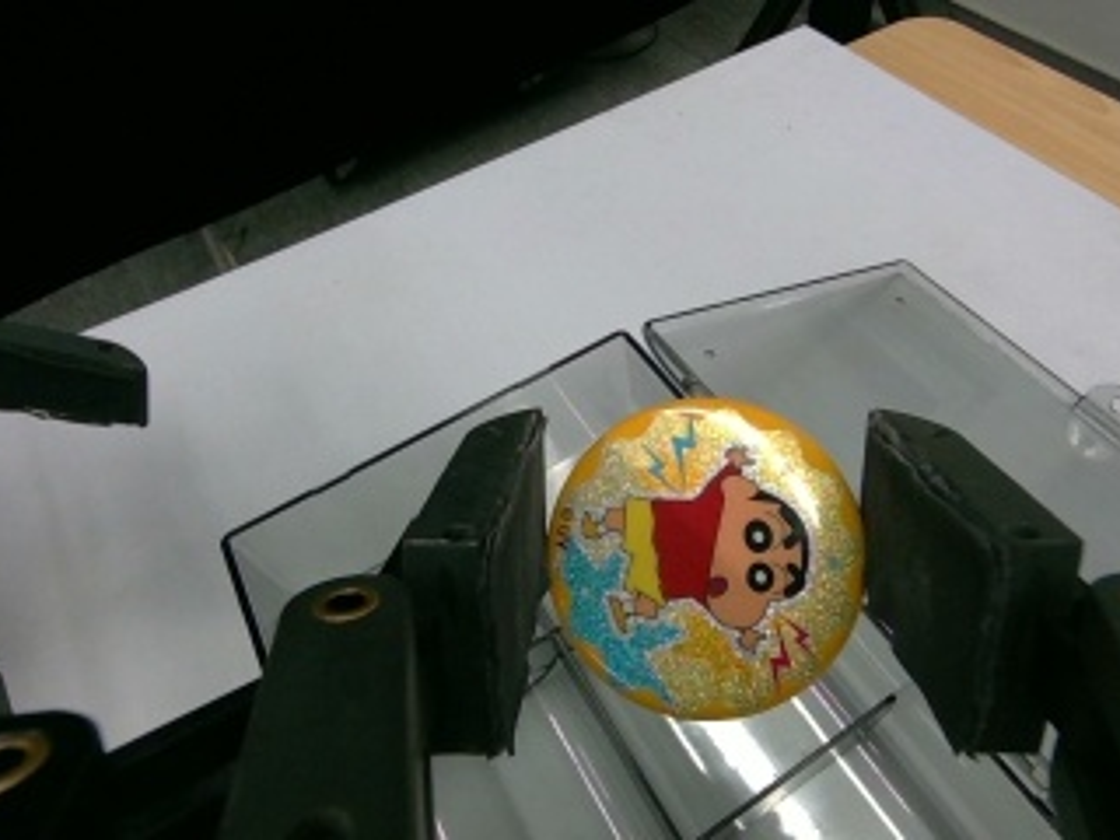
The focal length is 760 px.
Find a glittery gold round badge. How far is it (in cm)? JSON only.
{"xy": [705, 533], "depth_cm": 8.5}
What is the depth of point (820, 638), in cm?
8.5
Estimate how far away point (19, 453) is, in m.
0.270
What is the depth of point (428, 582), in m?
0.069
